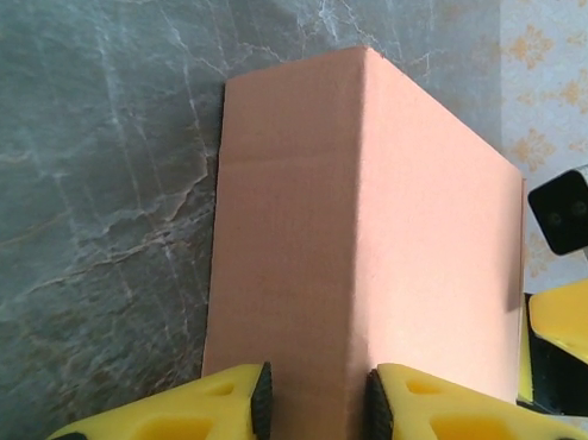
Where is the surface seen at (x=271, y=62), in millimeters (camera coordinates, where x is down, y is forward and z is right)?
(-45, 134, -6)

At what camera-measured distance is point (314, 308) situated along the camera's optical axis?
0.09 metres

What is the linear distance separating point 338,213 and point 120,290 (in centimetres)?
4.4

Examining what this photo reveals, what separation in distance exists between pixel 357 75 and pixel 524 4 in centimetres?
66.7

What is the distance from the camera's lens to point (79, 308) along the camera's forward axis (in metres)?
0.08

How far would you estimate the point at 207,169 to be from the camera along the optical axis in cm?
11.1

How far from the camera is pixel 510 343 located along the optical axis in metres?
0.19

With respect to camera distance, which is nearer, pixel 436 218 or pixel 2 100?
pixel 2 100

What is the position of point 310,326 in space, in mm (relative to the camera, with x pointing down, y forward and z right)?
(20, 90, 3)

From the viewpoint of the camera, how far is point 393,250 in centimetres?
9.8

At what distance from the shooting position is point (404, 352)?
0.10 m

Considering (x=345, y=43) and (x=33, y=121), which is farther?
(x=345, y=43)

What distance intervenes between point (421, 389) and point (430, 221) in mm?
48

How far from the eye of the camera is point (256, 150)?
10.4 cm

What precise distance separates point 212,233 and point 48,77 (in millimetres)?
49

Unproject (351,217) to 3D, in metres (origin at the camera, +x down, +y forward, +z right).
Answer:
(-0.001, 0.087, 0.011)

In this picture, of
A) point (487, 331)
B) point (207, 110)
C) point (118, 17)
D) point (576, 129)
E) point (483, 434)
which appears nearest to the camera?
point (483, 434)

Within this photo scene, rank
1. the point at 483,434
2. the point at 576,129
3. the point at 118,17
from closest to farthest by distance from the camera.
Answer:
the point at 483,434
the point at 118,17
the point at 576,129

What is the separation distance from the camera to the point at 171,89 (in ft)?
0.33

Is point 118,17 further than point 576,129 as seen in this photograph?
No

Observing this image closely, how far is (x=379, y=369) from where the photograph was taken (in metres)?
0.09

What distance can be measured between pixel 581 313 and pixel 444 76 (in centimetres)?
19.9

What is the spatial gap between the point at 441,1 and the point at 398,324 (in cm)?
27.9
